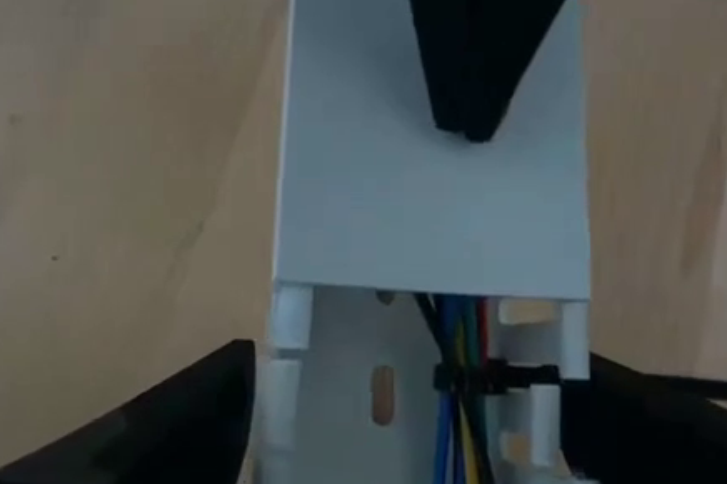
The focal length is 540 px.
Tell me whether the smooth lid near (386, 182) is above or below the gripper axis in the wrist view, and how far. (Unit: cm) Round it. Answer in a sentence. The up/down move of the end effector in its own frame that lines it up with the smooth lid near (386, 182) is 4 cm up.
